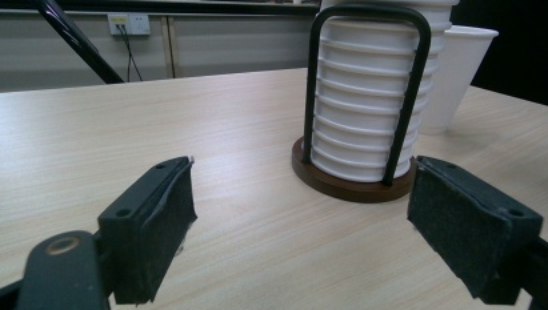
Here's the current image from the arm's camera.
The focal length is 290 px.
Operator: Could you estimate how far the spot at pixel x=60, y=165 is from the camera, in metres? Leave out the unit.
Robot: 0.241
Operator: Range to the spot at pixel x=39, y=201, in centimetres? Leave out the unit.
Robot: 20.1
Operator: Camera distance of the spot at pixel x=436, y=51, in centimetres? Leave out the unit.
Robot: 17.9
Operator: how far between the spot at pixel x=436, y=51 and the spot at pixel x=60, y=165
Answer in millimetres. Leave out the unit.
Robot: 297
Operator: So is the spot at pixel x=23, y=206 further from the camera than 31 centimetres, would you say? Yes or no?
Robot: No.
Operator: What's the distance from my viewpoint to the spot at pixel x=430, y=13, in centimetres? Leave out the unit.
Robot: 16.4
